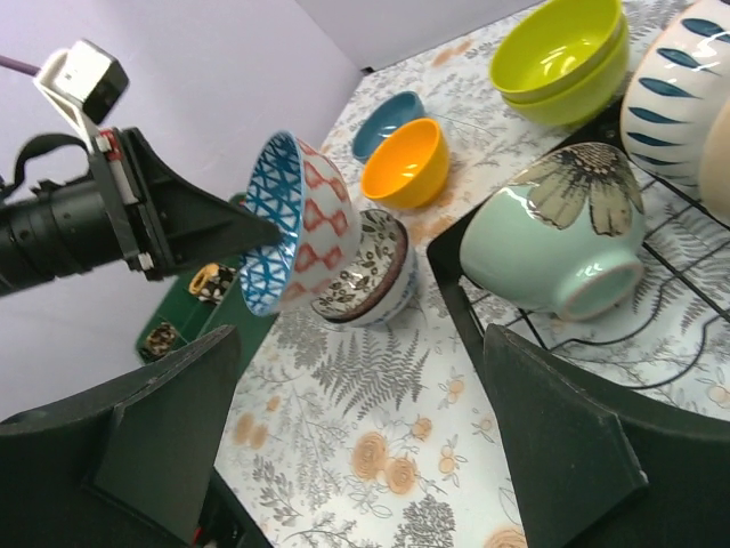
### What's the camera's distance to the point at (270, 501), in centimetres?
About 43.7 centimetres.

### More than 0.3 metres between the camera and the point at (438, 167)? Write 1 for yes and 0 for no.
1

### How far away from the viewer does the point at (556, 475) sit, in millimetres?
Roughly 95 millimetres.

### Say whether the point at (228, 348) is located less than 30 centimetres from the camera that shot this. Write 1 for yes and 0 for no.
1

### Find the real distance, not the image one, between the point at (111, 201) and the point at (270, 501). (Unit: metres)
0.317 metres

